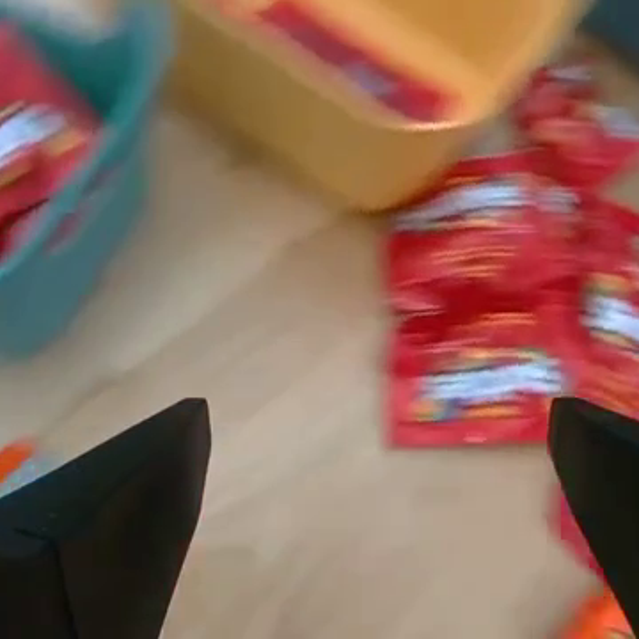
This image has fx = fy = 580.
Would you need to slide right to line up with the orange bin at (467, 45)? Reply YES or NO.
YES
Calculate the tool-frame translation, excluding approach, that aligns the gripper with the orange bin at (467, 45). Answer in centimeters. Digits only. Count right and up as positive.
(6.5, 9.1)
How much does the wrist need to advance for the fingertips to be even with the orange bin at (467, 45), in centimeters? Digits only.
23.9
